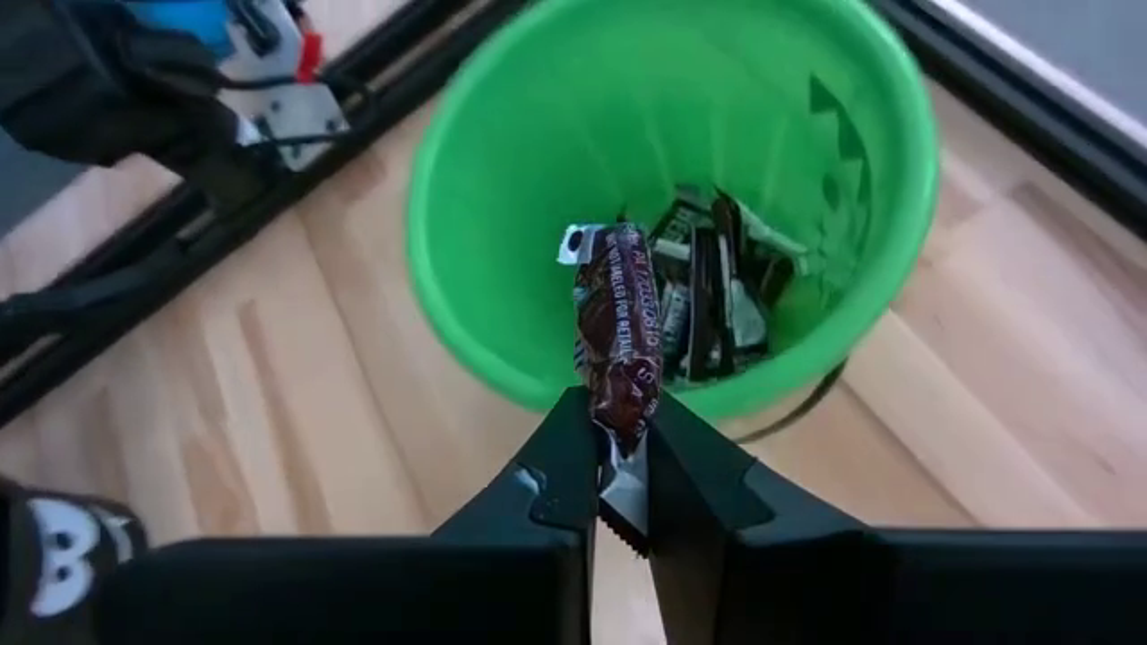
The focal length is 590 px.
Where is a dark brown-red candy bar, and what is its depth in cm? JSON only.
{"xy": [619, 332], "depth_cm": 9.7}
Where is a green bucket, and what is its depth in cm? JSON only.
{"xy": [622, 99], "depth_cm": 25.5}
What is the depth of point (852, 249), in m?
0.201
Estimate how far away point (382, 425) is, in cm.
33.9
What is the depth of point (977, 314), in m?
0.260
